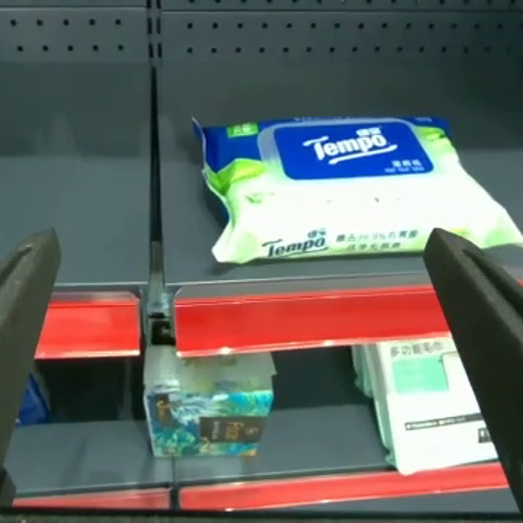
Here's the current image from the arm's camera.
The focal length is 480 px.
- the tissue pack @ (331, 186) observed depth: 11.3 inches.
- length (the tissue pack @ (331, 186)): 6.5 inches.
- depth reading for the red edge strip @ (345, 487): 24.4 inches.
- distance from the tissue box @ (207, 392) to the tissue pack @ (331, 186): 10.6 inches.
